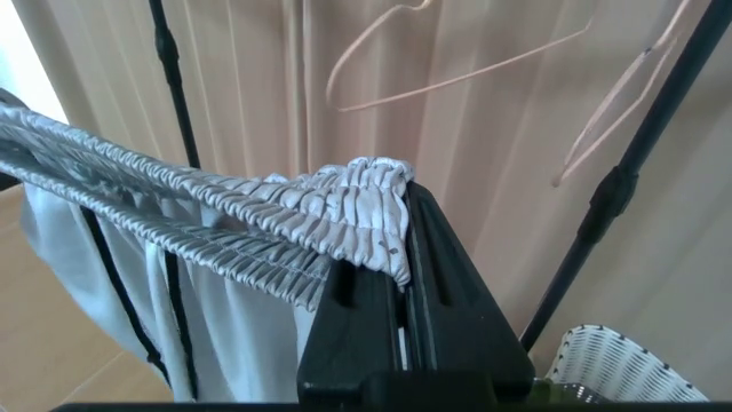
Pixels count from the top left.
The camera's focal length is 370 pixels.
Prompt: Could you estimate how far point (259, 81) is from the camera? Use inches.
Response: 35.9 inches

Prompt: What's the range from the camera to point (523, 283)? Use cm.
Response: 88.9 centimetres

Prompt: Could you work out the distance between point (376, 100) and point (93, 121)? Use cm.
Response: 116.7 centimetres

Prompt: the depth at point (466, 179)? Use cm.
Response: 80.5 centimetres

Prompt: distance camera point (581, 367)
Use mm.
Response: 690 millimetres

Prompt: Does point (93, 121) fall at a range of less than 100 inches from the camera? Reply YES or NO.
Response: YES

